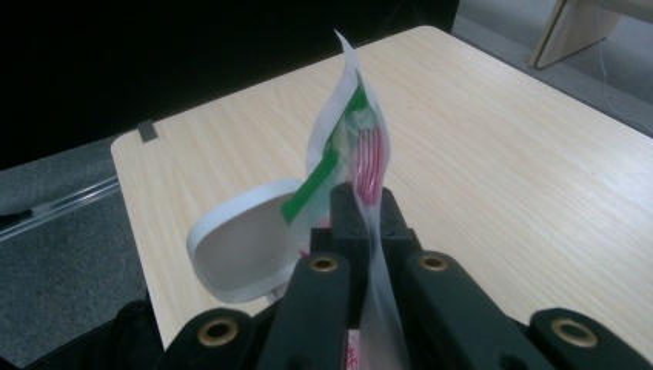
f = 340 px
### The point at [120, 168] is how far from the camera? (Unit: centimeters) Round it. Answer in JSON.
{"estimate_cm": 43}

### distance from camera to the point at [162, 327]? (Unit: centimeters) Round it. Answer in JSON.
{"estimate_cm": 30}

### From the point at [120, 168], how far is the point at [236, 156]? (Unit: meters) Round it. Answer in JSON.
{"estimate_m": 0.15}

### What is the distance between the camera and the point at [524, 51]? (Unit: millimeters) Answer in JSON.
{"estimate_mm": 1700}

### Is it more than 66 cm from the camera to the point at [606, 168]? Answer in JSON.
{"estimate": false}

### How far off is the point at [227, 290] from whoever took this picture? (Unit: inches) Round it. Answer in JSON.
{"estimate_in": 7}

